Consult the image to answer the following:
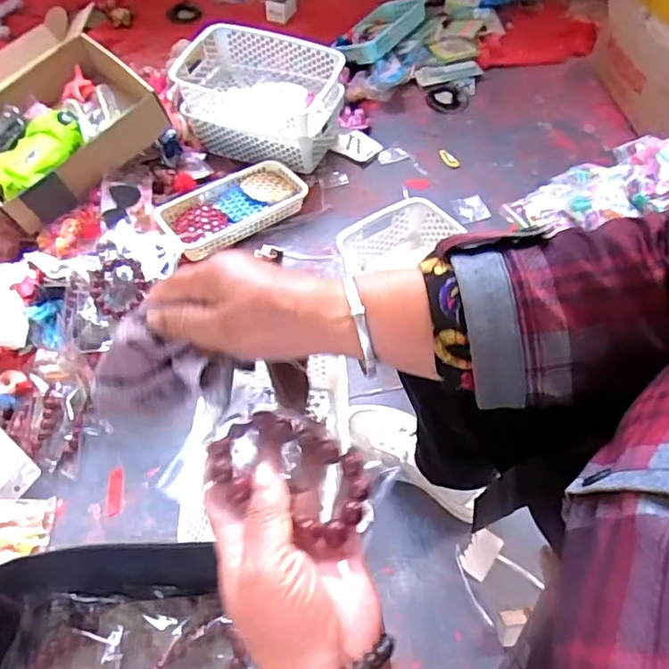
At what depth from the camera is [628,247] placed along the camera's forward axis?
330 millimetres

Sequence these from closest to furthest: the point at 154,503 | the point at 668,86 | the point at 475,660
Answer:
the point at 475,660 → the point at 154,503 → the point at 668,86

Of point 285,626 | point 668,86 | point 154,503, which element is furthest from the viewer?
point 668,86

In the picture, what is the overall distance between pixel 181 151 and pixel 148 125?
113 millimetres

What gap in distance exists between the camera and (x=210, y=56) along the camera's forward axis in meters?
1.19

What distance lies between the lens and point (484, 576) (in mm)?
738

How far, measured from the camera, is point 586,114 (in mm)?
1341

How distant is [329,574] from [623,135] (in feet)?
4.35

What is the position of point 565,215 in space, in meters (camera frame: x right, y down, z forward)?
(0.374, -0.193, 0.935)

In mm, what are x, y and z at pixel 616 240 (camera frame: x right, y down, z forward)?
(163, -54, 334)

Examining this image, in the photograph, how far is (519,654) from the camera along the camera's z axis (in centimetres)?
39.0

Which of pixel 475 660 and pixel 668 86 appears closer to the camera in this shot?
pixel 475 660

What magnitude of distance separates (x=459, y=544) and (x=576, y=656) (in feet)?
1.82

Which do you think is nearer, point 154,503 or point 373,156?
point 154,503

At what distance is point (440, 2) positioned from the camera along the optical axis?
1.52m

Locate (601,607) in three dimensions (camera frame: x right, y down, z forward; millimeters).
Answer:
(107, 109, 231)

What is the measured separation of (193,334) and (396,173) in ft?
3.10

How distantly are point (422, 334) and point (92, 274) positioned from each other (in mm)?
631

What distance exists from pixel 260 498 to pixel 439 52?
1374 mm

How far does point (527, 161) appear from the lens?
1221mm

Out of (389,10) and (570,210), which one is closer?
(570,210)

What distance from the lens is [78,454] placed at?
81.8 centimetres

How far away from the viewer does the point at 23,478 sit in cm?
78.1
